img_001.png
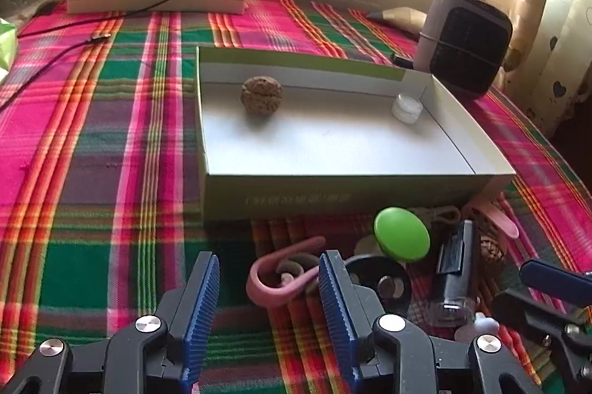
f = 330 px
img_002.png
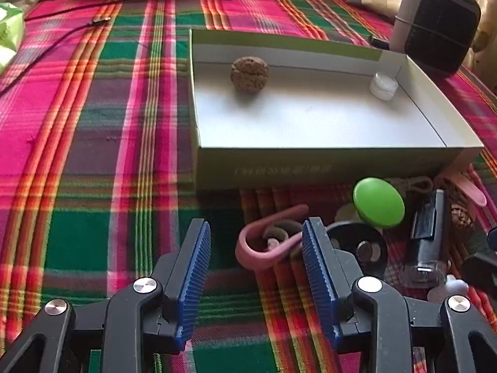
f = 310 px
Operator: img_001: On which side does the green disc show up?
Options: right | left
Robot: right
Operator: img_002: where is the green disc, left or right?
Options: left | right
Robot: right
